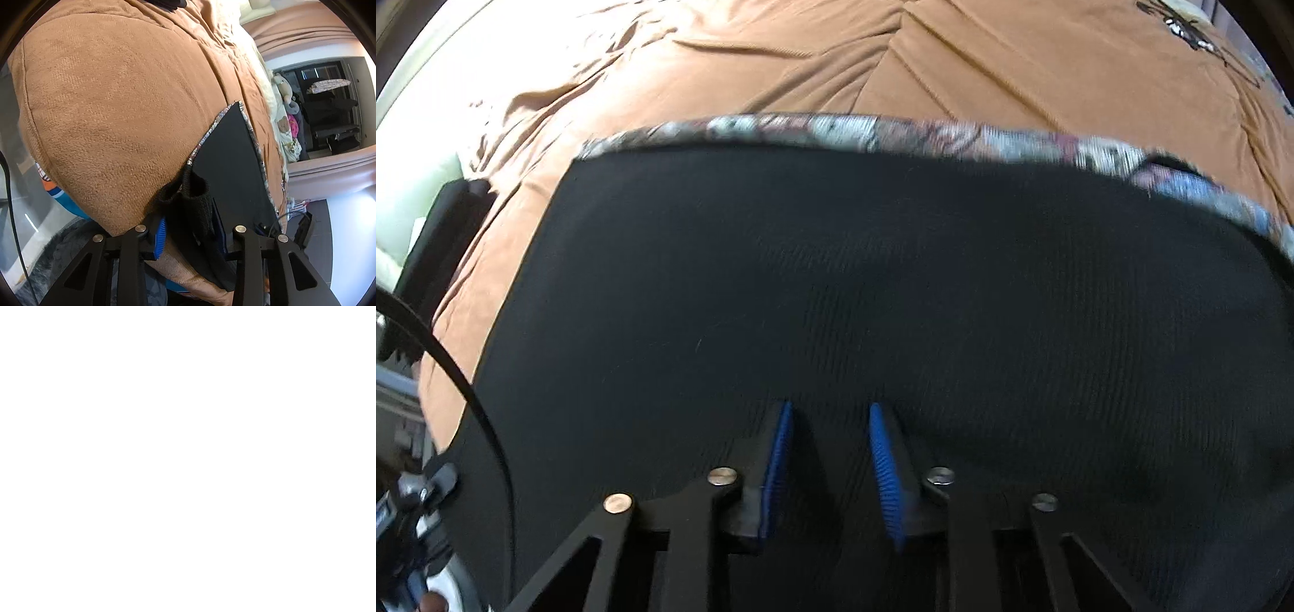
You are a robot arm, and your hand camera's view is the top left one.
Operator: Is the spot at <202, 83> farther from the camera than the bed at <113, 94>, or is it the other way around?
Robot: spot at <202, 83>
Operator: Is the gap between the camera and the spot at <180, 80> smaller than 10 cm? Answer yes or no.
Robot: No
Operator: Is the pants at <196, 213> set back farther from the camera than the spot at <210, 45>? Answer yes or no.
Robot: No
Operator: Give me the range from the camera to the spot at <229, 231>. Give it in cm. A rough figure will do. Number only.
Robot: 8
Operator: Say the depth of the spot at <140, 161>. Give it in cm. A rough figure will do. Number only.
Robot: 12
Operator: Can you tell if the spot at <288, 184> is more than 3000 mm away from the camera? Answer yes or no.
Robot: No
